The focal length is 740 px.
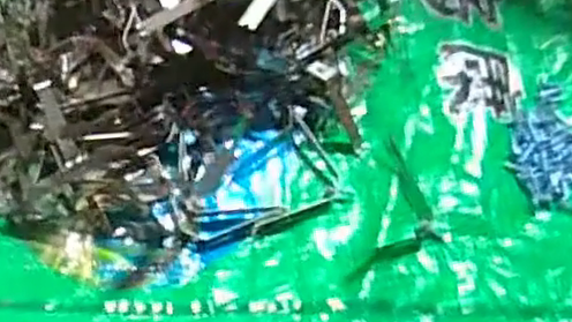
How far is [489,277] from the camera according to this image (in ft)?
1.266

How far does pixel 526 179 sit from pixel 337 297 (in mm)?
130

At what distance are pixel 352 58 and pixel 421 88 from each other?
0.045 meters

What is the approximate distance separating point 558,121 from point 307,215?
158mm

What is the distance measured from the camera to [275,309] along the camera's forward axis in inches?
14.14

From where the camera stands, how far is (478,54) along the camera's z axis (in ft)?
1.478

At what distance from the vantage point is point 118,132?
395 mm

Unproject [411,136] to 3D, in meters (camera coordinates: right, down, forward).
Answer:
(0.067, -0.014, 0.420)

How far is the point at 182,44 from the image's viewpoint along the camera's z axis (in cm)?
42.3

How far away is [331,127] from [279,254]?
3.23 inches

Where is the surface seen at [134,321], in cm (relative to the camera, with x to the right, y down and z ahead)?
(-7.3, 7.7, 34.9)

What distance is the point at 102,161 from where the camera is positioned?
389 mm

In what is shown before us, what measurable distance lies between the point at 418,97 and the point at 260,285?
146mm

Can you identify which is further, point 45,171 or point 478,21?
point 478,21

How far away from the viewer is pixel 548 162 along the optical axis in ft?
1.396

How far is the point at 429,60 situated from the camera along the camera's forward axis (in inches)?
17.62

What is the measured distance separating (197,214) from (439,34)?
18.7cm

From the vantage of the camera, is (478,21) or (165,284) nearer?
(165,284)

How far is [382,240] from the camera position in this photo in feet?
1.265

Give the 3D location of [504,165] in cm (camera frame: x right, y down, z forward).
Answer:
(11.7, 0.2, 42.4)
